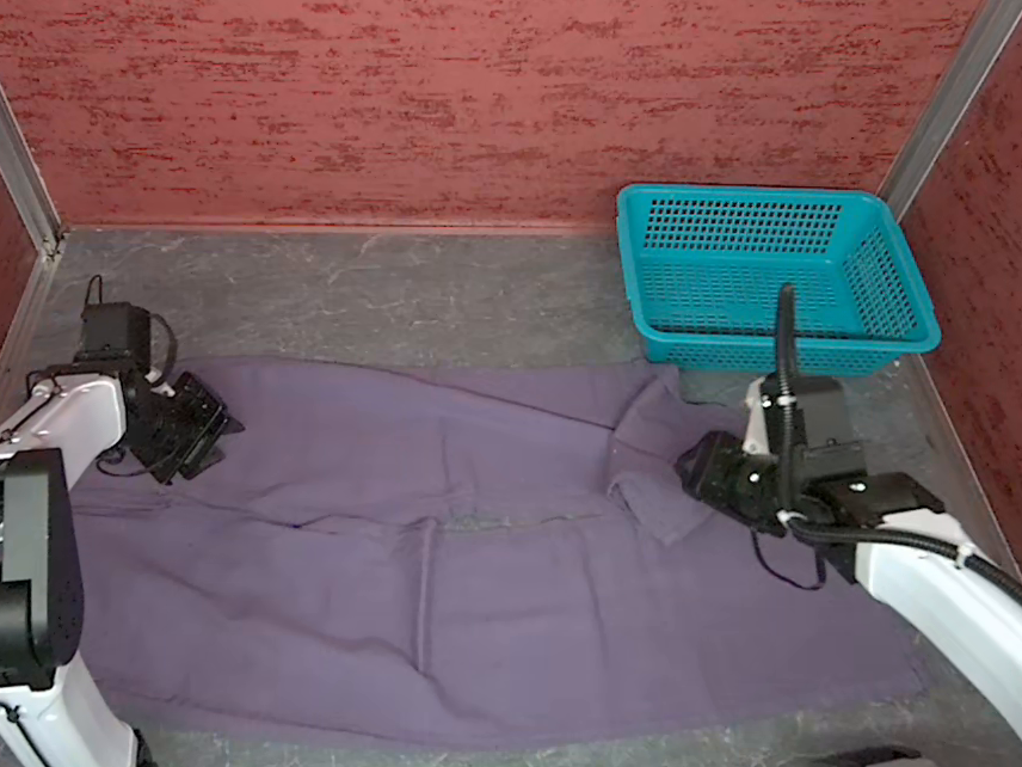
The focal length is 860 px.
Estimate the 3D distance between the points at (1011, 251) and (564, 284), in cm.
52.0
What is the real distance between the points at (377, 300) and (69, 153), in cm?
46.5
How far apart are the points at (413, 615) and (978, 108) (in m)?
0.900
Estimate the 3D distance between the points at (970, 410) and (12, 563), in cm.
108.1
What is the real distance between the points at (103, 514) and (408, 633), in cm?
35.6
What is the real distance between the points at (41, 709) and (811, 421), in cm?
58.1
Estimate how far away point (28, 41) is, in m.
1.041
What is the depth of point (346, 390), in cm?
105.9
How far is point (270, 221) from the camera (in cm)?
126.3
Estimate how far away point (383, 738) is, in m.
0.813
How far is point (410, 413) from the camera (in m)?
1.047
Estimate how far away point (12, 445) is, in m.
0.548
